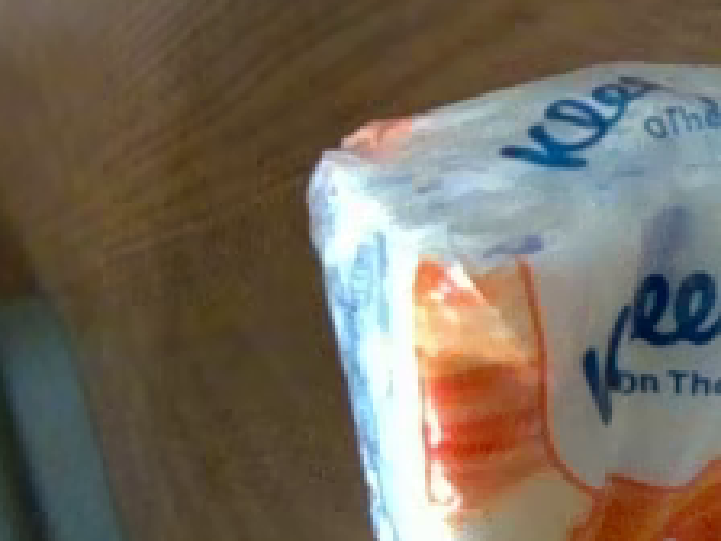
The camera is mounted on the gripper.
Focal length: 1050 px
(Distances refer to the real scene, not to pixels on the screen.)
Measure how far the spot at pixel (712,236) and the spot at pixel (445,217) are from each other.
Answer:
0.020 metres.
Tell me the distance between the spot at pixel (294,503) and the spot at pixel (175,313).
Answer:
0.076 metres.
the depth at the spot at pixel (188,294)?
Answer:
0.304 metres.
Is the spot at pixel (294,503) more distant from the camera than 0.18 metres?
Answer:
Yep.
Which object lies further away from the lens, the spot at pixel (136,442) or the spot at pixel (175,313)?
Answer:
The spot at pixel (136,442).
How much distance separates the camera from the spot at pixel (474,53)?
Answer:
0.168 metres.
what's the real distance the spot at pixel (188,294) to the spot at pixel (474,53)
Answer:
0.157 metres.
How far is the spot at pixel (712,236) from me, looking through this camera?
Answer:
0.075 metres.
